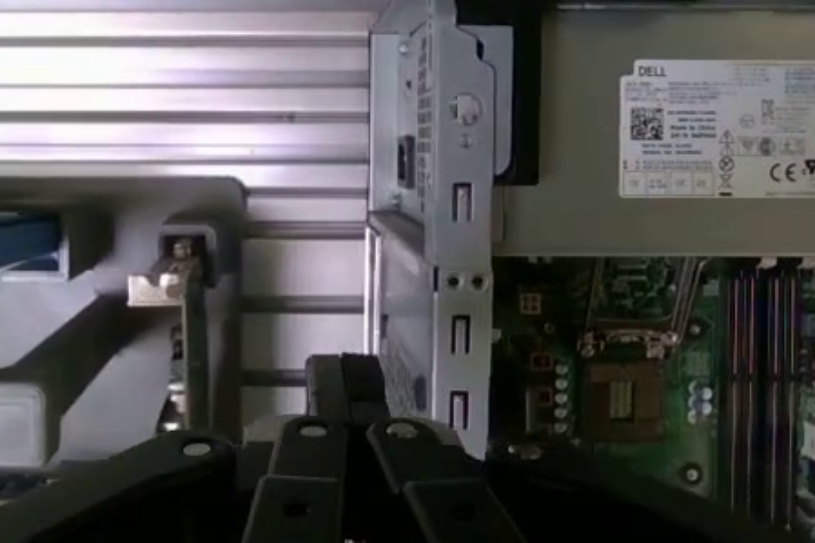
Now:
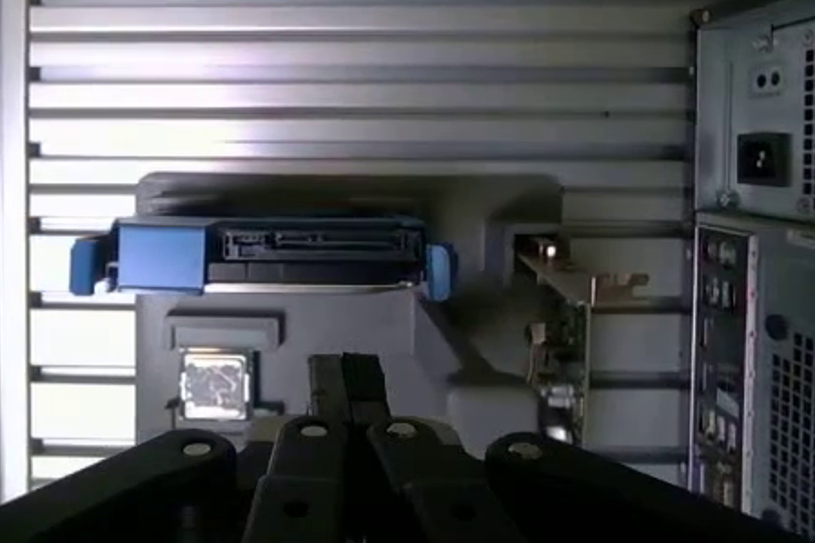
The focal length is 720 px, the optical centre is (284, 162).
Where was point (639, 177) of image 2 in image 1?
[323, 179]
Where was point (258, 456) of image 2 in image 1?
on the gripper
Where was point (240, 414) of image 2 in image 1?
out of view
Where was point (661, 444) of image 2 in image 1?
hidden
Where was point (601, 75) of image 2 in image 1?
[284, 79]
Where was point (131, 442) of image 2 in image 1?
out of view
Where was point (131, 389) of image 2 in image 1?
out of view
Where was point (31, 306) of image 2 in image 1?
out of view
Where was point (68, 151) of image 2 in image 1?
out of view
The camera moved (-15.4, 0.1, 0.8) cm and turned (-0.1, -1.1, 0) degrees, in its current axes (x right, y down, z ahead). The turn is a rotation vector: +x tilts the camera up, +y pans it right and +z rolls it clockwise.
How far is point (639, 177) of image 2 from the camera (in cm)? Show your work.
In image 1: (323, 179)
Lens distortion: small
Without the rotation = (323, 179) rotated by (0.1, 1.1, 0) degrees = (337, 178)
Parallax in x = 337 - 639 = -302 px
Pixels from centre = 337 - 284 = 53 px
Depth = (focal length * move right - pixels from centre * move ahead) / parallax = (720 * (-15.4) - 53 * 0.8) / (-302) = (-11088 - 42.4) / (-302) = -11130.4 / (-302) = 36.9 cm
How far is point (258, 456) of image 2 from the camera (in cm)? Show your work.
In image 1: it moves with the camera, so can't triangulate
Depth by eye: about 12.1 cm
